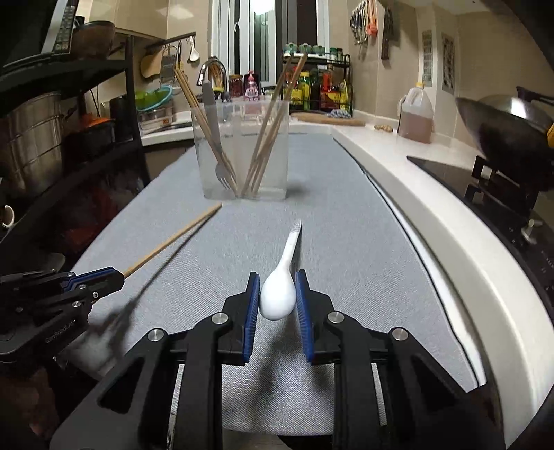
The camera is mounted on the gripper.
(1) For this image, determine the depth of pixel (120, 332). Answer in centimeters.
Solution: Approx. 13.9 cm
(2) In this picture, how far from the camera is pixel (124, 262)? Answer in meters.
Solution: Approx. 0.214 m
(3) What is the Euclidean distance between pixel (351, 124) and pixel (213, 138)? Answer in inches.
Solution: Approx. 27.4 in
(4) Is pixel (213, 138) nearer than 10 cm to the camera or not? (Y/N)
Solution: N
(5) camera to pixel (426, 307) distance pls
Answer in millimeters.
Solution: Approx. 160 mm
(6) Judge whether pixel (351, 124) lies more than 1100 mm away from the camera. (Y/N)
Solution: N
